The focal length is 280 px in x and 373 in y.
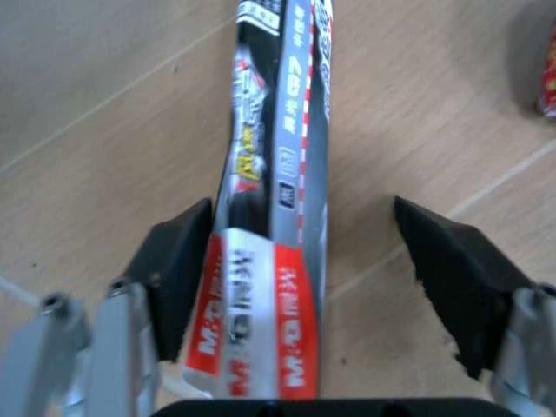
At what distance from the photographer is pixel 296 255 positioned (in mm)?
112

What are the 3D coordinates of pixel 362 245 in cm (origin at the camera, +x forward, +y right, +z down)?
(12.4, 3.9, 1.2)

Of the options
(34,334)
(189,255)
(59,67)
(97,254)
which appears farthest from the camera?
(59,67)

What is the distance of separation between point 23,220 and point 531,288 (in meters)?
0.23

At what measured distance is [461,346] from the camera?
8.8cm

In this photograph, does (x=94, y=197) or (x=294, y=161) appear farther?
(x=94, y=197)

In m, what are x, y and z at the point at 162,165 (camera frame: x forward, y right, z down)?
(0.151, -0.060, -0.018)

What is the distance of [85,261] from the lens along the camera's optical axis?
0.468 feet

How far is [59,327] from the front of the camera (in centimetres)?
7.4

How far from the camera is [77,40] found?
19.3cm

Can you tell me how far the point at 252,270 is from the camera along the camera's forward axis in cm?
10.6

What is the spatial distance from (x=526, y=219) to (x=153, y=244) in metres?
0.15

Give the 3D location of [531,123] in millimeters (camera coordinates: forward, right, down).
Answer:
(125, 117, -29)

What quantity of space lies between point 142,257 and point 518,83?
173 millimetres

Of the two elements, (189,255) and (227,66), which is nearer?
(189,255)

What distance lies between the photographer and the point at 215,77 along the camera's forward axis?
163mm

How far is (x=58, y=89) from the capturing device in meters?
0.18

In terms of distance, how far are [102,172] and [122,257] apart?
0.141ft

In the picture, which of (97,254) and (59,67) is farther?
(59,67)

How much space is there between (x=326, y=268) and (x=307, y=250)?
0.01 m

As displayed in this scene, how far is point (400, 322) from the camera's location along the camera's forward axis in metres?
0.11

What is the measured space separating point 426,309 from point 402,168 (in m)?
0.05

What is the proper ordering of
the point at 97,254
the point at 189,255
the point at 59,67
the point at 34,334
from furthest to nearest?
the point at 59,67
the point at 97,254
the point at 189,255
the point at 34,334
